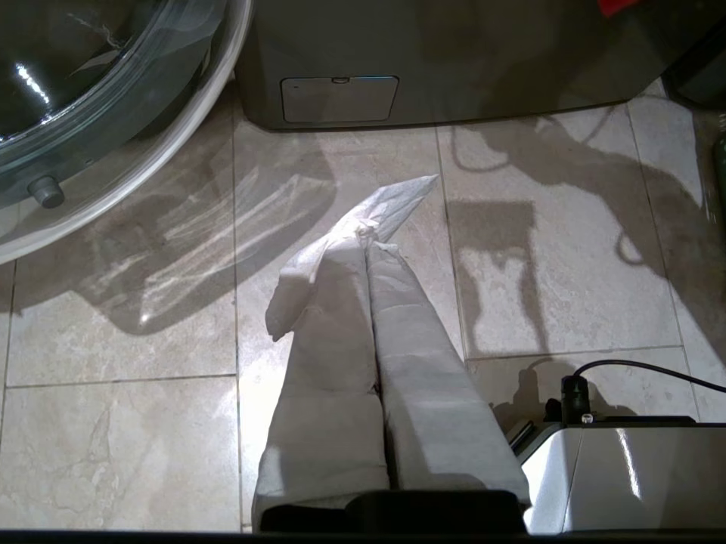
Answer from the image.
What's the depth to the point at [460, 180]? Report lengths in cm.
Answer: 82.7 cm
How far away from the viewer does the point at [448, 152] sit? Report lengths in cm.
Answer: 83.7 cm
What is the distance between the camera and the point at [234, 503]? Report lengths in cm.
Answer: 66.5 cm
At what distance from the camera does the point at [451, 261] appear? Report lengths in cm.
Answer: 79.0 cm
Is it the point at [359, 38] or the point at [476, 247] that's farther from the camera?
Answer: the point at [476, 247]
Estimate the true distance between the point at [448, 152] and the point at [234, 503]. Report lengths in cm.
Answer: 64.0 cm
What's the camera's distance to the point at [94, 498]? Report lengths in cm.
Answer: 64.4 cm
